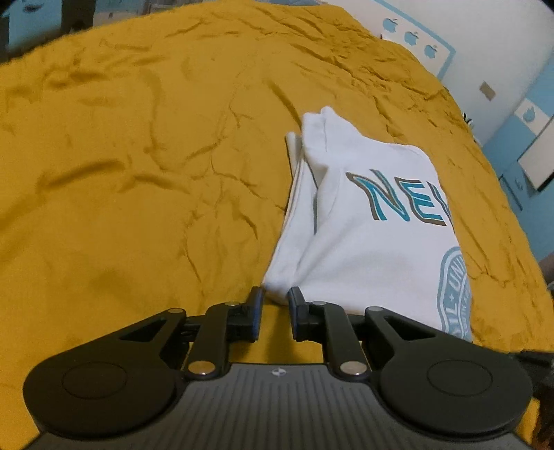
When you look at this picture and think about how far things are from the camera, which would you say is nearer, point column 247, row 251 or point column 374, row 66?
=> point column 247, row 251
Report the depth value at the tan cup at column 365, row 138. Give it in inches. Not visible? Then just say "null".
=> null
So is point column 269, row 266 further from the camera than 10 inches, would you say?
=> nope
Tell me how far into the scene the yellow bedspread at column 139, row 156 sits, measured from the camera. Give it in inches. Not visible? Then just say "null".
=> 8.6
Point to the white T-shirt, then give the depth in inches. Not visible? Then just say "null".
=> column 367, row 235, 8.1 inches
